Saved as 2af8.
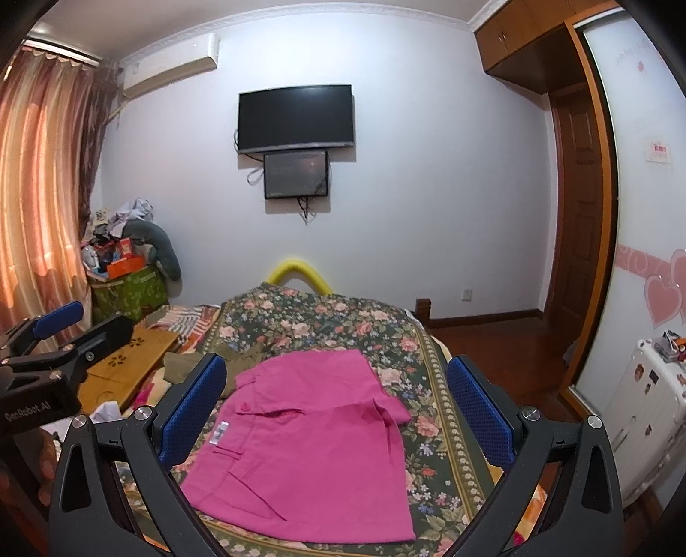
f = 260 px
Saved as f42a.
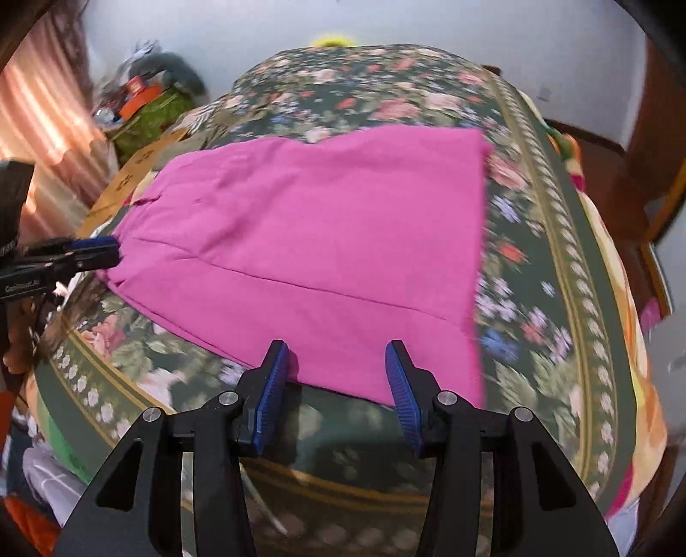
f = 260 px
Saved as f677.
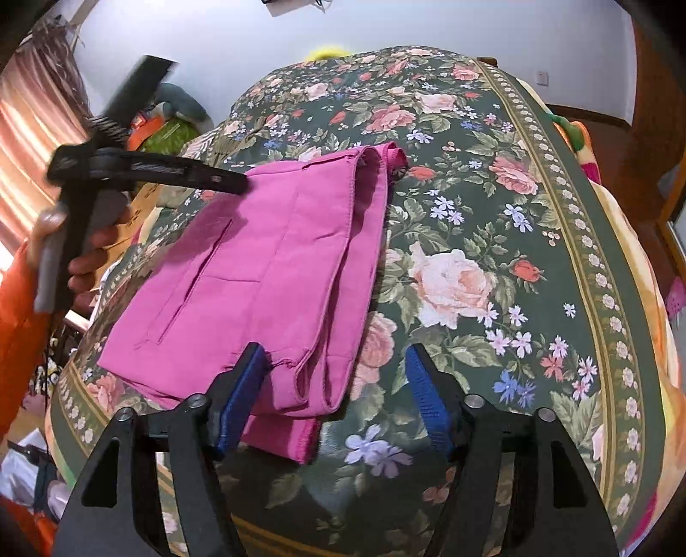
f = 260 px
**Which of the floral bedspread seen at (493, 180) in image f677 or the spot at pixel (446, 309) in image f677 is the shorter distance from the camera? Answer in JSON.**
{"answer": "spot at pixel (446, 309) in image f677"}

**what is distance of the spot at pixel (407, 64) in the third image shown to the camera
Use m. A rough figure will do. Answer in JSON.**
{"answer_m": 0.4}

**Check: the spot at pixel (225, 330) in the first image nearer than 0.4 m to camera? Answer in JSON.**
{"answer": false}

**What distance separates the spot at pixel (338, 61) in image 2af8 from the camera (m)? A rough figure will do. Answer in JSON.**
{"answer_m": 1.3}

